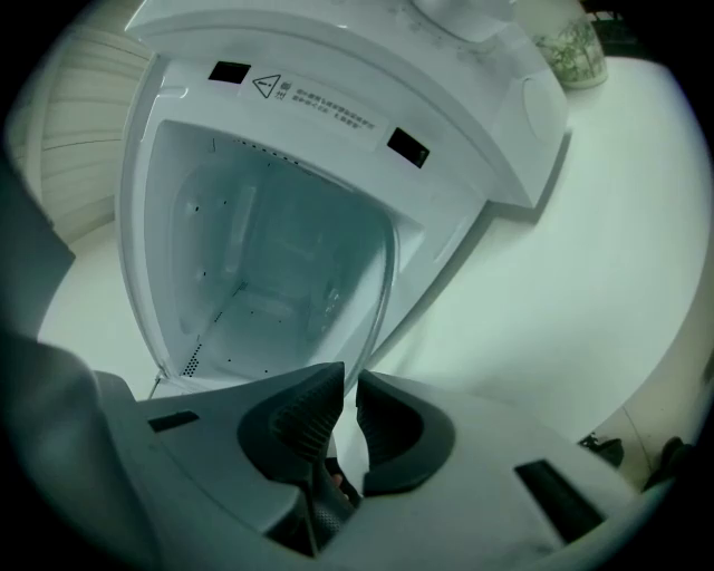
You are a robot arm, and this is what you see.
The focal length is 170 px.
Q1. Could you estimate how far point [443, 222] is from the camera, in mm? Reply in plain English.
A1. From where the picture was taken, point [443, 222] is about 97 mm away.

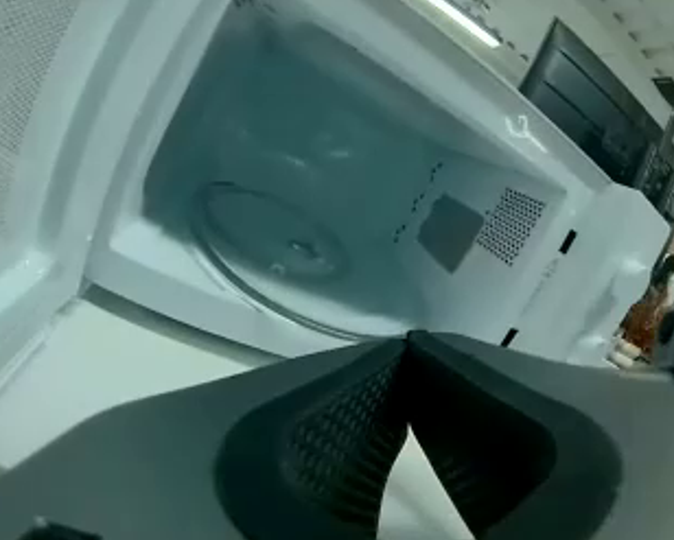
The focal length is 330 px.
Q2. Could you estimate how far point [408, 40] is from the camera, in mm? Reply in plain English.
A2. From where the picture was taken, point [408, 40] is about 156 mm away.

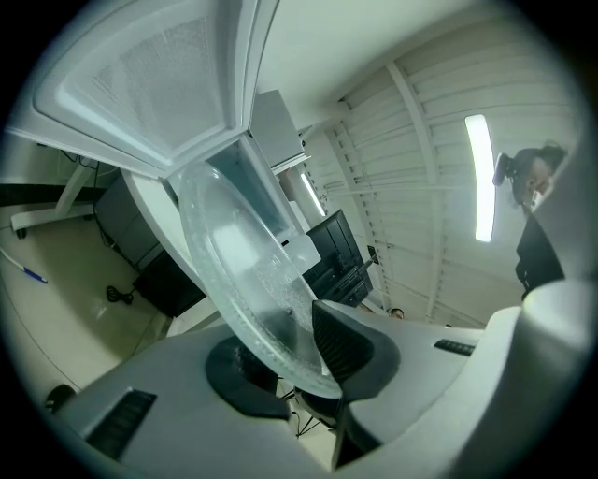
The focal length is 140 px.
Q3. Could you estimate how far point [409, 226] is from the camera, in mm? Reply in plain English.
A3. From where the picture was taken, point [409, 226] is about 2127 mm away.

